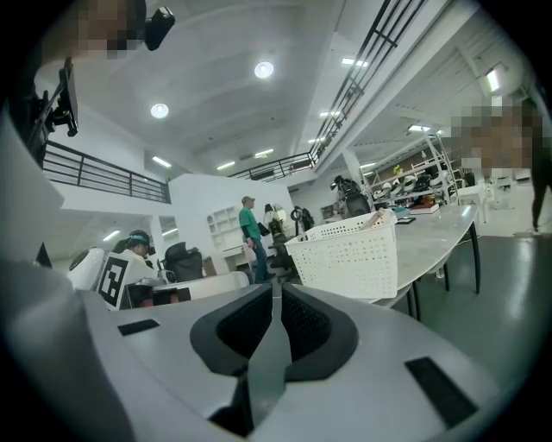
farther from camera (the point at (x=243, y=158) vs the point at (x=219, y=141)): The point at (x=243, y=158).
container position in the image: (x=347, y=255)
estimated 3D distance, the point at (x=217, y=109) to the point at (x=235, y=124): 99 centimeters.
